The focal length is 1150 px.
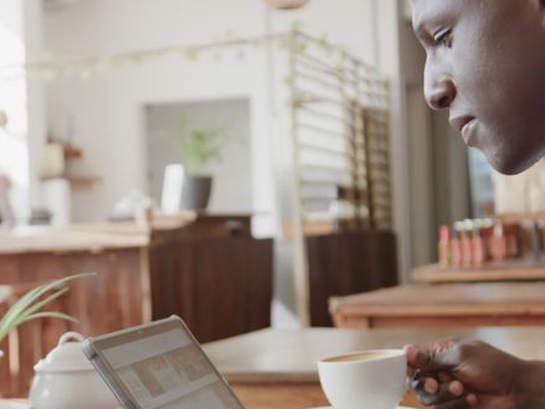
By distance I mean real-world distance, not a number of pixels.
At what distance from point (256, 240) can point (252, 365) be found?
5163 mm

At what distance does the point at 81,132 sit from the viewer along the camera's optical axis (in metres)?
11.5

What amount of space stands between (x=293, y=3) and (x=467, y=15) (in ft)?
20.9

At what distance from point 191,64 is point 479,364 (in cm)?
976

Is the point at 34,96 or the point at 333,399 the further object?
the point at 34,96

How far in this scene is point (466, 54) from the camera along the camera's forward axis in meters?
1.10

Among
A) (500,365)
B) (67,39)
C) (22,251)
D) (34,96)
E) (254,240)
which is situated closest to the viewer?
(500,365)

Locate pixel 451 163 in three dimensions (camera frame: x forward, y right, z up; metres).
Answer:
(11.86, 1.81, 0.42)

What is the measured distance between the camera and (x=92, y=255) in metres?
5.44

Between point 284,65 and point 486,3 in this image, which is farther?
point 284,65

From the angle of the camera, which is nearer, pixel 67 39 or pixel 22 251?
pixel 22 251

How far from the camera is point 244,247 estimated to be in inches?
276

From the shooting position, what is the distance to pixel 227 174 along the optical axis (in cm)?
1150

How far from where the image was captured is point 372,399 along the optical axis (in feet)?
4.96

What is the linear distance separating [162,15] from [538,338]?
30.6 ft

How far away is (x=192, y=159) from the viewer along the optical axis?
429 inches

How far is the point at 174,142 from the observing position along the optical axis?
11.6m

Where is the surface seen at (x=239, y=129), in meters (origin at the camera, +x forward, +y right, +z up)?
(11.39, -0.33, 0.75)

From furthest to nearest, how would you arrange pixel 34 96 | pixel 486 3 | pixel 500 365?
pixel 34 96, pixel 500 365, pixel 486 3

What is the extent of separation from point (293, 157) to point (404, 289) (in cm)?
337

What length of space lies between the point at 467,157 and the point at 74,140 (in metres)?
3.95

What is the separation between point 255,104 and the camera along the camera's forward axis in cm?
1092

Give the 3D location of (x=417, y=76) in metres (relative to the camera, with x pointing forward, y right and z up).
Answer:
(11.20, 1.38, 1.23)
